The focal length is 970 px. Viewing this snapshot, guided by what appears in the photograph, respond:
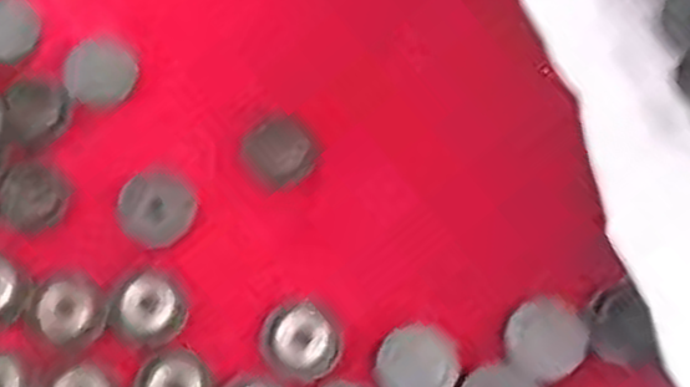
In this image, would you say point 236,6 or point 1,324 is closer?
point 1,324

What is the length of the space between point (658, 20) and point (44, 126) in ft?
0.93

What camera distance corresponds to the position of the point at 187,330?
395mm

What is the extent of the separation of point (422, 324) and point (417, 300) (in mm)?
10

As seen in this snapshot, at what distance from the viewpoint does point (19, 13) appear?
0.44 meters

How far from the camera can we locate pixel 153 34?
1.464 feet

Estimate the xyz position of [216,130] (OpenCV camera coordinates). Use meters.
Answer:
(-0.057, -0.028, 0.428)

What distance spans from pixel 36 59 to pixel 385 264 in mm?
185

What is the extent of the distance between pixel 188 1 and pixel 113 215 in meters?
0.11

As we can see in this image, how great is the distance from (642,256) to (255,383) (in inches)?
6.43

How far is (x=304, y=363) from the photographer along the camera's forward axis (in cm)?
39.4

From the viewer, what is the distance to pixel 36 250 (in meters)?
0.41

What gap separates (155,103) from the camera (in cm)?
43.4

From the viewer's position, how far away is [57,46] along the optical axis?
1.446ft

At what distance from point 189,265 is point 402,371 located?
0.10 meters

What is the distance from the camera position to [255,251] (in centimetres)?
41.0

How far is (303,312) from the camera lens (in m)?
0.40

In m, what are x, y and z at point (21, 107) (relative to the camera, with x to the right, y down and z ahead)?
(-0.145, -0.039, 0.429)

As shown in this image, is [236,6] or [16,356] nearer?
[16,356]

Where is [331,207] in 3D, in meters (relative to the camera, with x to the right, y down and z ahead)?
(-0.006, 0.006, 0.412)
